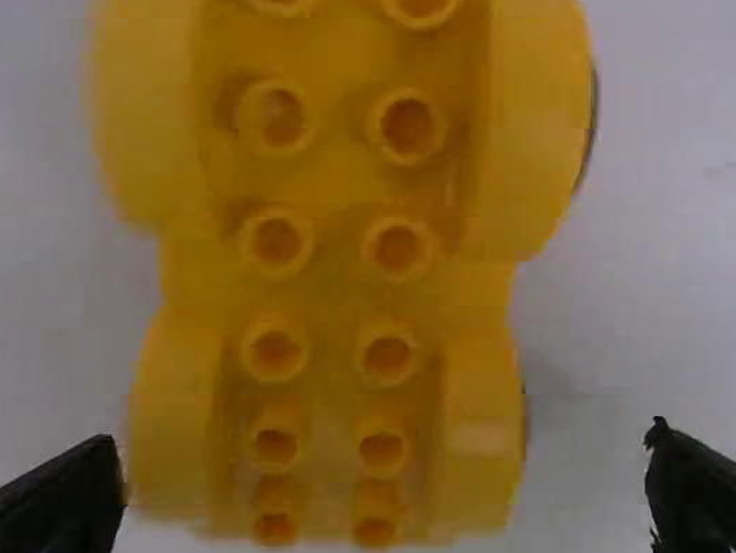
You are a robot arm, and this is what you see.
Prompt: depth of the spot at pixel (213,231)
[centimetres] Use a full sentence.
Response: The z-distance from the camera to the spot at pixel (213,231) is 6.8 centimetres.

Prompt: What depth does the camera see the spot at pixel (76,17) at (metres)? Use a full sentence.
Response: The spot at pixel (76,17) lies at roughly 0.082 metres from the camera.

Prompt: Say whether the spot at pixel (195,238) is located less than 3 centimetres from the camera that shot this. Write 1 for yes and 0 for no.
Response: 0

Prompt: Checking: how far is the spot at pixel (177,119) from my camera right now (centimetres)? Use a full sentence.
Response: The camera sees the spot at pixel (177,119) at a depth of 6.0 centimetres.

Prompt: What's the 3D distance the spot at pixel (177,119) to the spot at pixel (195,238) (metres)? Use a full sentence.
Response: A straight line from the spot at pixel (177,119) to the spot at pixel (195,238) would be 0.016 metres long.

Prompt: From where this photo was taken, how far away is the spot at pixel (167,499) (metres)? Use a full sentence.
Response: Along the camera's viewing axis, the spot at pixel (167,499) is 0.076 metres out.

